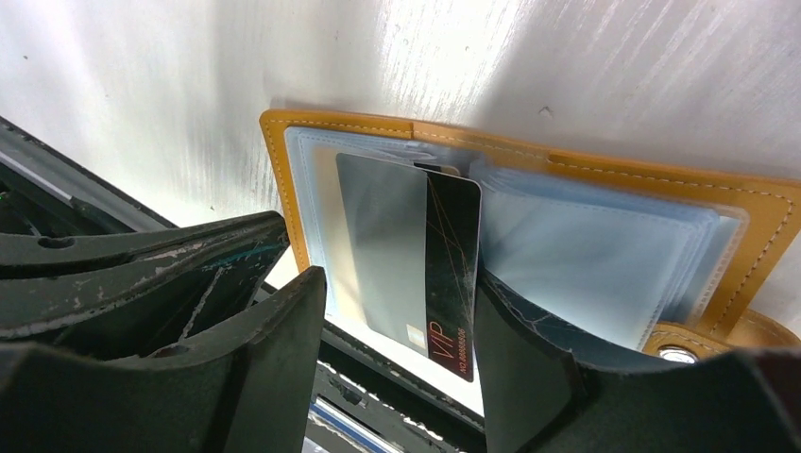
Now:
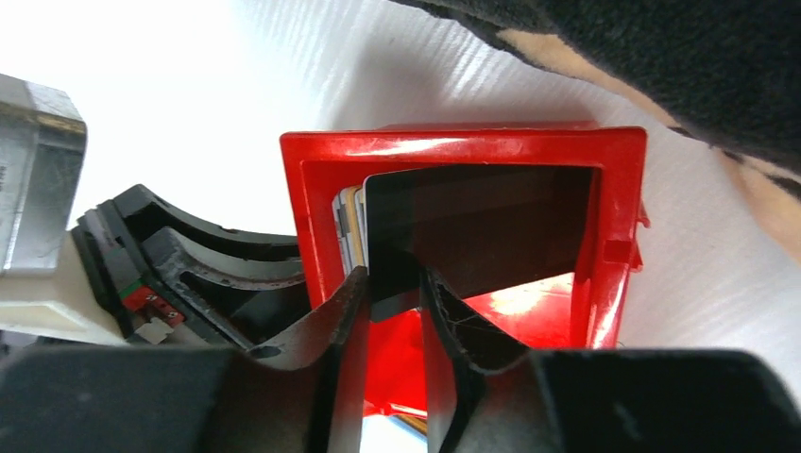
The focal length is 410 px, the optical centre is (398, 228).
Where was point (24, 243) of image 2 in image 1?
out of view
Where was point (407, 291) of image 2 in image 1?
moved
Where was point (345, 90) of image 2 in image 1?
out of view
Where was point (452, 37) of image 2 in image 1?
out of view
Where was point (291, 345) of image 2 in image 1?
on the gripper
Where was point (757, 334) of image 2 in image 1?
out of view
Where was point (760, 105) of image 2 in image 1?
moved
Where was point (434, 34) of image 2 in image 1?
out of view
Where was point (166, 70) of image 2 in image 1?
out of view
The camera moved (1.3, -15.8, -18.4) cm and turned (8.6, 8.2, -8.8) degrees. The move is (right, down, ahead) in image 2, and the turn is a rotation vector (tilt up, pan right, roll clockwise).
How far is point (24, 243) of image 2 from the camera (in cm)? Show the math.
In image 1: out of view, so can't triangulate
Depth ≈ 9.9 cm
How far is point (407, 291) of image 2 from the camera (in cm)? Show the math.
In image 1: it moved, so can't triangulate
Depth ≈ 14.6 cm
